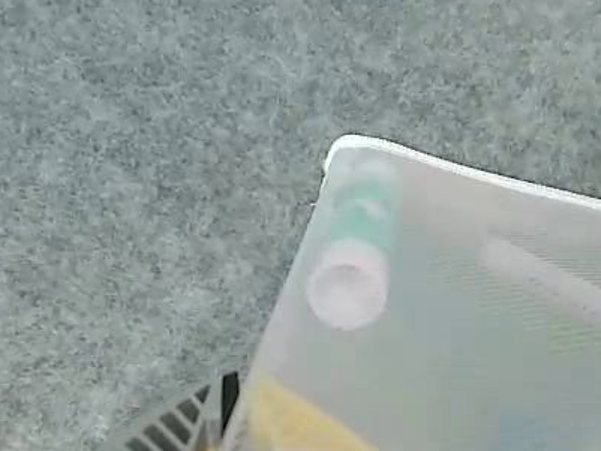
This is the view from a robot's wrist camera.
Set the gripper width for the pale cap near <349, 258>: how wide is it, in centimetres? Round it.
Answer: That'd be about 2 cm.
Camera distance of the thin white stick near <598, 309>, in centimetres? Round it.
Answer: Looks like 19 cm.
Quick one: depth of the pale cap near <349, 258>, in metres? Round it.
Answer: The depth is 0.18 m.
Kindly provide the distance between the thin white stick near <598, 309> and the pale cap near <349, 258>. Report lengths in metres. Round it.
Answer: Best guess: 0.07 m.
